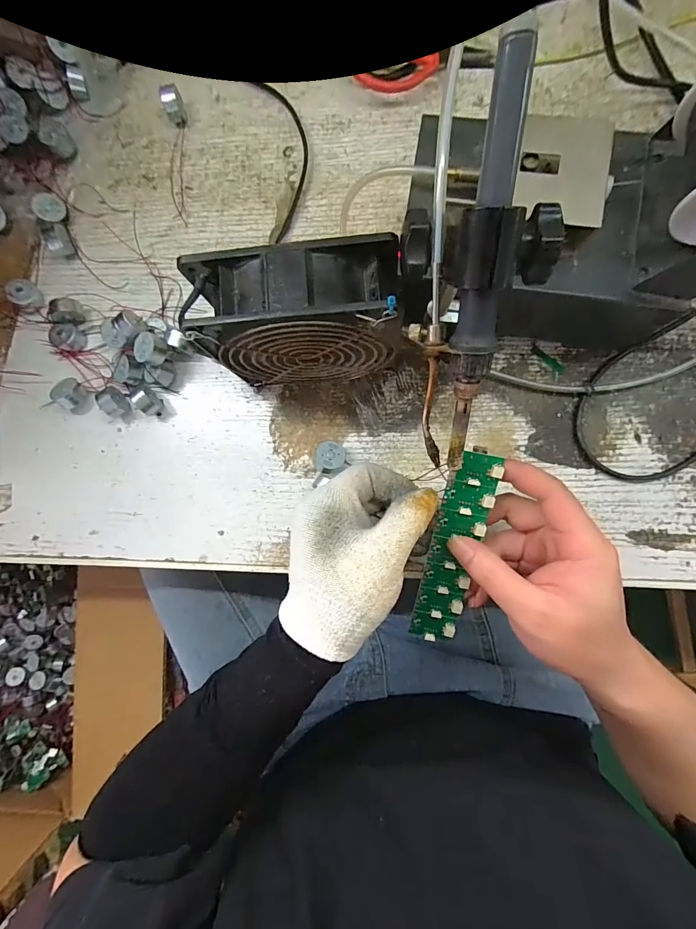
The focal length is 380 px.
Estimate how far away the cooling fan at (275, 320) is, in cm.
25.8
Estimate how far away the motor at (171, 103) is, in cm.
33.6
